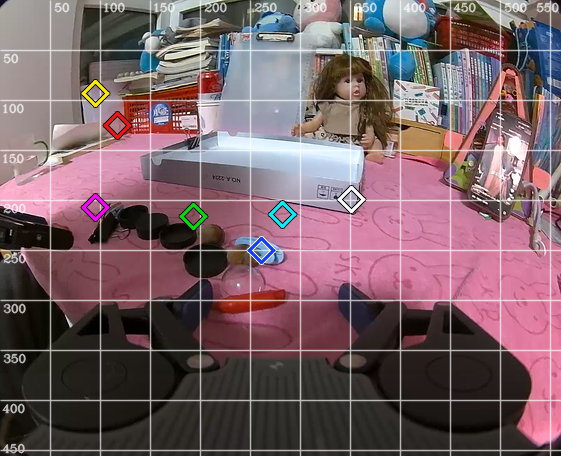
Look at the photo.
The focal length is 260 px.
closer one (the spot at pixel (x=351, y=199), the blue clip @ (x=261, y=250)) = The blue clip @ (x=261, y=250)
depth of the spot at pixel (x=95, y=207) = 26.9 cm
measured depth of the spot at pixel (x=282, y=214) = 27.0 cm
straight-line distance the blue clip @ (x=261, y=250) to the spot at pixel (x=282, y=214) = 8.4 cm
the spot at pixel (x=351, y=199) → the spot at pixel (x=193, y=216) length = 16.5 cm
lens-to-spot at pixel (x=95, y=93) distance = 63.4 cm
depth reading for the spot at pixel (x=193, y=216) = 25.8 cm
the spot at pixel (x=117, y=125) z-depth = 76.0 cm
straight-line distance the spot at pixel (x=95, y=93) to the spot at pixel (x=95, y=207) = 67.1 cm
